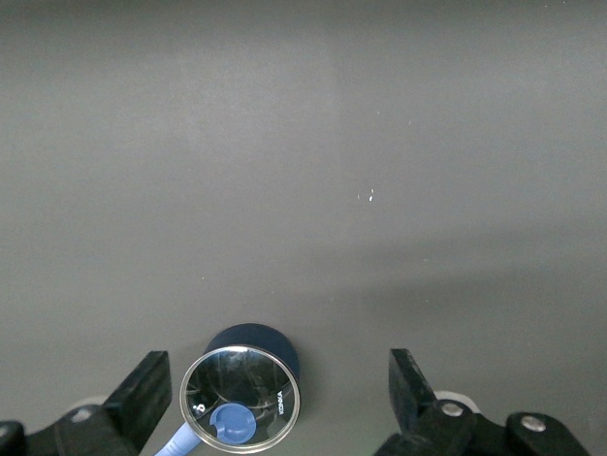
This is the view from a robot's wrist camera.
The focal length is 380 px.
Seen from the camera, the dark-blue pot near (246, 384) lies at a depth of 0.53 metres.
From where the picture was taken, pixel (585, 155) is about 0.54 metres away.
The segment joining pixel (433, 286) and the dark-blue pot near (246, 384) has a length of 0.31 metres.
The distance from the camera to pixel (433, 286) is 0.58 metres.
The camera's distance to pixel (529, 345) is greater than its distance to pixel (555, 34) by 0.08 metres.
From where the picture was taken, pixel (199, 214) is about 0.57 metres away.
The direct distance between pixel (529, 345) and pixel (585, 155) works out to 0.30 metres.
